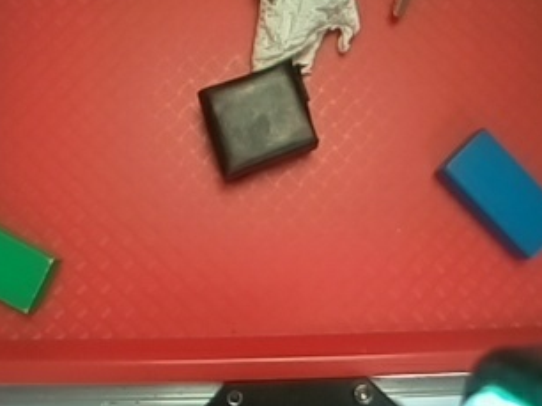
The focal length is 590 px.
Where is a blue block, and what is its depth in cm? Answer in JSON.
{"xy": [503, 192], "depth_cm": 27.1}
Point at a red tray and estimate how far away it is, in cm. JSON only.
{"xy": [231, 337], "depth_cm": 27.5}
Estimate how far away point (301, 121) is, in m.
0.257
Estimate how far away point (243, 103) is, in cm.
25.8
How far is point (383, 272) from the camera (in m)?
0.277
